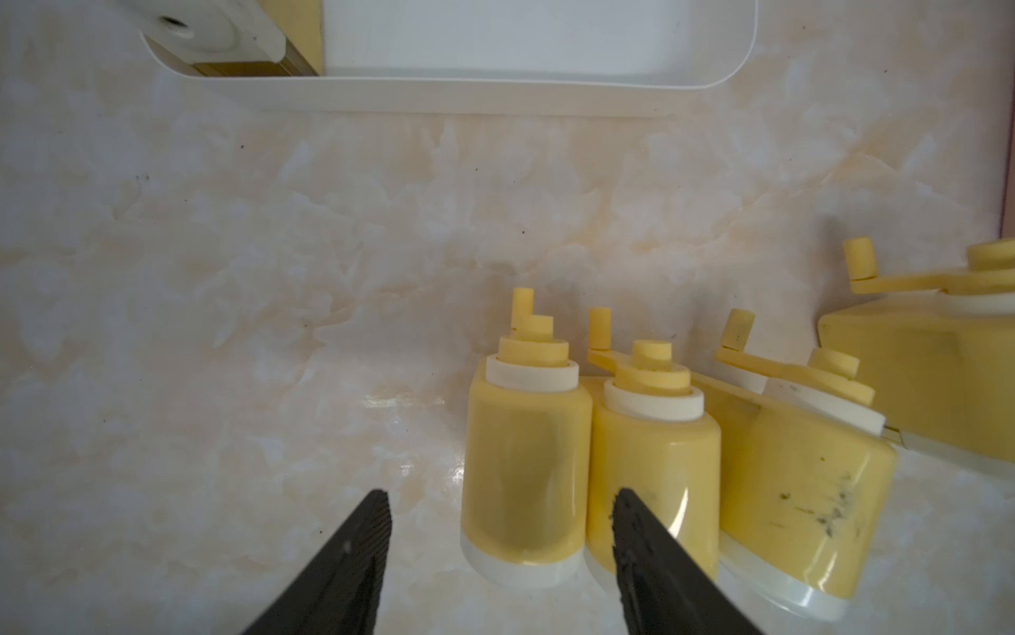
Operator: Quick check: the yellow bottle-shaped plastic sharpener at (530, 406) wider than 3.6in?
Robot: No.
Operator: Which of the white tray or the yellow bottle-shaped plastic sharpener at (530, 406) is the shorter distance from the camera? Reply in plain English.
Robot: Between the white tray and the yellow bottle-shaped plastic sharpener at (530, 406), the one closer to the camera is the yellow bottle-shaped plastic sharpener.
